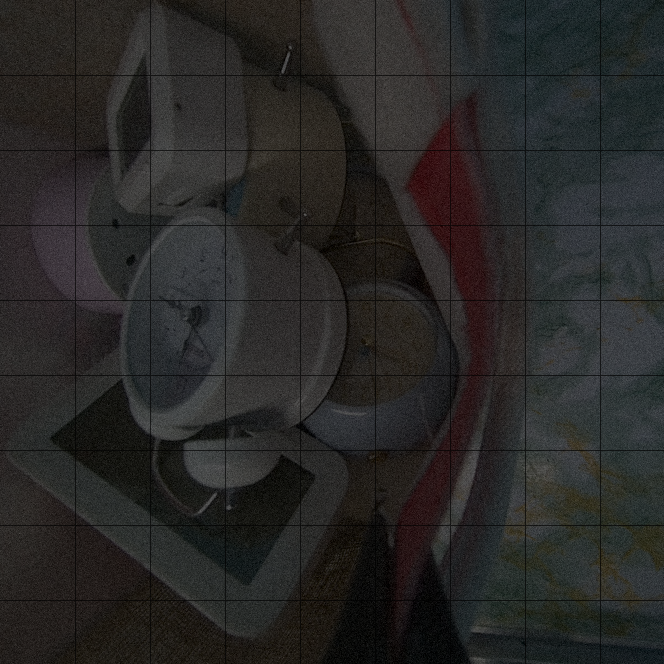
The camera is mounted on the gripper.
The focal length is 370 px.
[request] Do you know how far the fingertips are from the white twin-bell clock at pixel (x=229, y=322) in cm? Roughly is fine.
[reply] 7 cm, roughly.
